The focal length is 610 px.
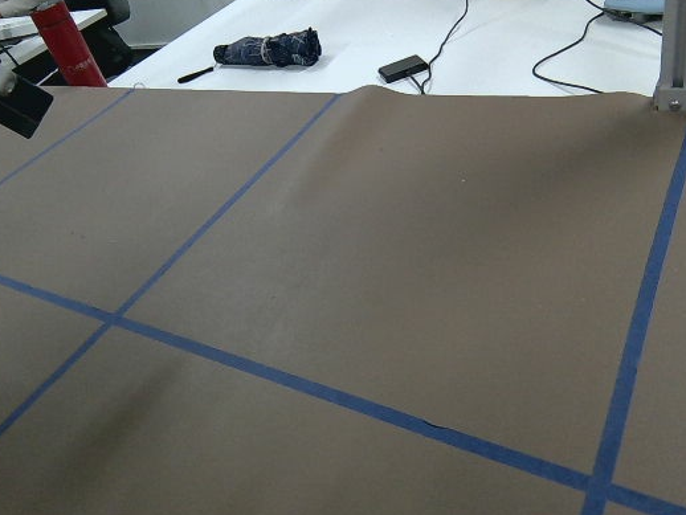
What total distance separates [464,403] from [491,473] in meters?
0.049

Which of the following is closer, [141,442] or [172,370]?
[141,442]

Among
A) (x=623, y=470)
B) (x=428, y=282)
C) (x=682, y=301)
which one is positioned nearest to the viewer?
(x=623, y=470)

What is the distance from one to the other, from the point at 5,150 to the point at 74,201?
0.291m

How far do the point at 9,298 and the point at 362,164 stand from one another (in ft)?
1.234

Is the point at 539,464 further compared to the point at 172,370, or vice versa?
the point at 172,370

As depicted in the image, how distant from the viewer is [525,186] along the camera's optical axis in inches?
20.79

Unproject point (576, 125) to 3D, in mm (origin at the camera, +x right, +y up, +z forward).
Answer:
(222, 126, 577)

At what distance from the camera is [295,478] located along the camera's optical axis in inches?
14.69

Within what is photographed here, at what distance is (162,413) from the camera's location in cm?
44.0

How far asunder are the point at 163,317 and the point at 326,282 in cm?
14.3

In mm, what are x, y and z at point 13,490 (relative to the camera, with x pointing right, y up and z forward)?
(-225, -159, 422)

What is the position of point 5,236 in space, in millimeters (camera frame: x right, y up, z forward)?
(-393, 25, 709)

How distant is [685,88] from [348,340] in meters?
0.367

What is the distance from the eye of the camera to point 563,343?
39.6cm

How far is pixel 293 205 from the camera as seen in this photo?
600mm

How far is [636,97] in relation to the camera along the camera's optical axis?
22.77 inches

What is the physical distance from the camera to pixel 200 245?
590 millimetres

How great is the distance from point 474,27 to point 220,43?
0.604m

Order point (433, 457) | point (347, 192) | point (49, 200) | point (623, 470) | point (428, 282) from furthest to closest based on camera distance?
point (49, 200) → point (347, 192) → point (428, 282) → point (433, 457) → point (623, 470)

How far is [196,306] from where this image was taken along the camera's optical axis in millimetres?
520

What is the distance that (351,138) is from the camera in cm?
67.0
